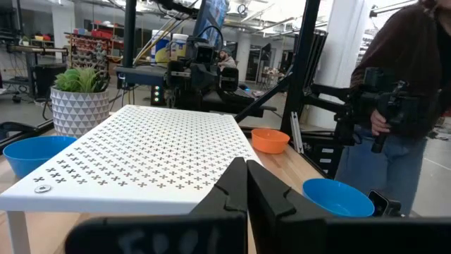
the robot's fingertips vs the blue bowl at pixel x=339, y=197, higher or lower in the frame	higher
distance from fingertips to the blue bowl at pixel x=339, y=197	41.3 centimeters
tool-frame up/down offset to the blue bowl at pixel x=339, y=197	down: 22.3 centimeters
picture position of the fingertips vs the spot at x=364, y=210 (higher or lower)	higher
